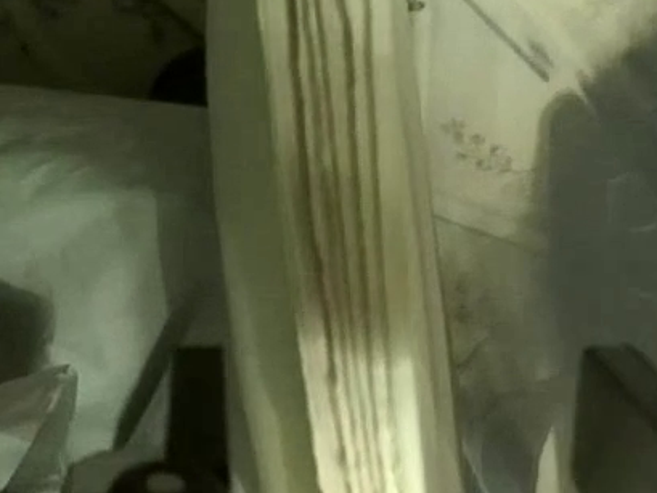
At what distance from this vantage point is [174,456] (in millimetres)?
130

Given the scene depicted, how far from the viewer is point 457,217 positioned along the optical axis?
1.483 feet

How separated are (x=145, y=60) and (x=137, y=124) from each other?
133mm

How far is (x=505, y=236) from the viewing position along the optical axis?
45.1 cm

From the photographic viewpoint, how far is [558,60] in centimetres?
41.8

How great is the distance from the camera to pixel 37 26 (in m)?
0.412

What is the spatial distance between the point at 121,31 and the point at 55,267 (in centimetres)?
15.5

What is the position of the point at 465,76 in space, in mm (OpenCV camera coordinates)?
(47, -59, 421)

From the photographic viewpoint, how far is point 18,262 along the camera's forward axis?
28.2 centimetres

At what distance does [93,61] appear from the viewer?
16.48 inches

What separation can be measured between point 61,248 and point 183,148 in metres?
0.039

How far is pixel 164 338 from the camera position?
0.292 m

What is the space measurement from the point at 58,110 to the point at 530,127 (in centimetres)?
19.6

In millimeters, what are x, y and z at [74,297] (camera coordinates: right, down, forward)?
(-63, 13, 286)

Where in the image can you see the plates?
(342, 214)
